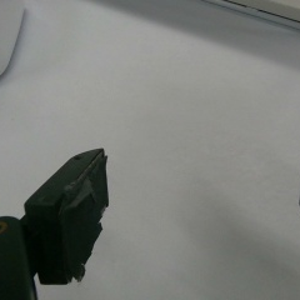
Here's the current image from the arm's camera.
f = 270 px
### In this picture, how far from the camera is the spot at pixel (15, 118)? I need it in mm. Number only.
193

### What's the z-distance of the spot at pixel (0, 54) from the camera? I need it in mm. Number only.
208

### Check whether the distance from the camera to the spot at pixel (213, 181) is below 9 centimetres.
nope

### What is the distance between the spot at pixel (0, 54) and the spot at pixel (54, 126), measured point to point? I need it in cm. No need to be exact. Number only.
7

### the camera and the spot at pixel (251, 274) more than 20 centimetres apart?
nope

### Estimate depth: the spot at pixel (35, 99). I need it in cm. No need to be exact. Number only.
20

